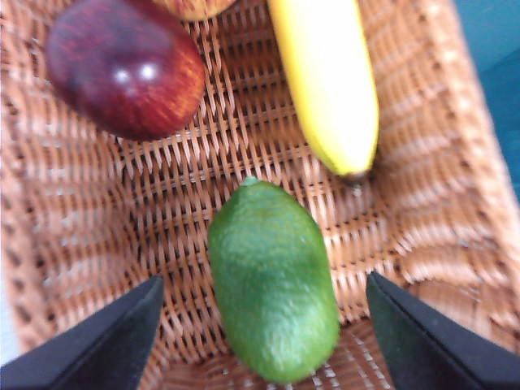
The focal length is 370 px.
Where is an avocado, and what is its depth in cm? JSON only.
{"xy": [272, 279], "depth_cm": 13.9}
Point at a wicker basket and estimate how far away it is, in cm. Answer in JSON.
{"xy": [422, 203], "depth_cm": 17.2}
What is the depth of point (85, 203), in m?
0.171
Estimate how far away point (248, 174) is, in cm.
19.8
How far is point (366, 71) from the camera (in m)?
0.166
